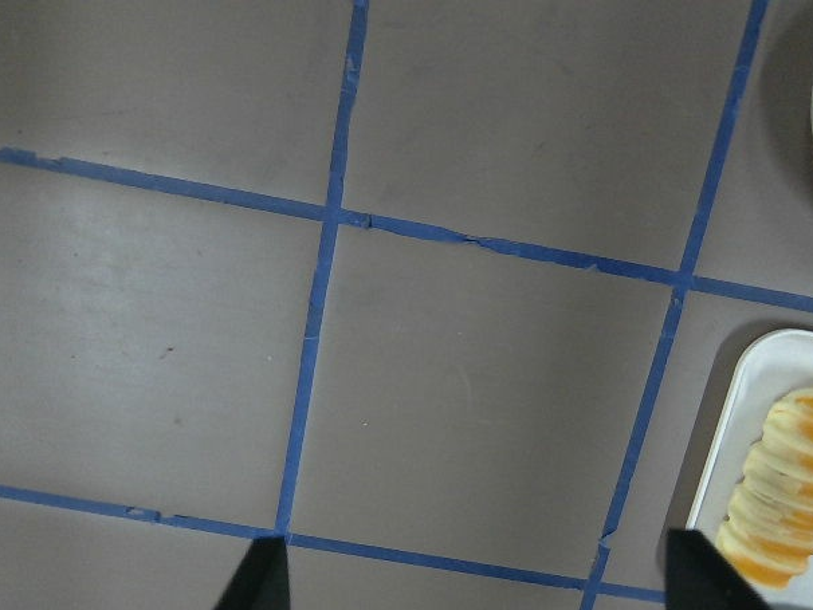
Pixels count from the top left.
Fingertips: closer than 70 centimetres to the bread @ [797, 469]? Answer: yep
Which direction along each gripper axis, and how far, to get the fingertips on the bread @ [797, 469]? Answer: right 23.0 centimetres, down 6.6 centimetres, forward 24.2 centimetres
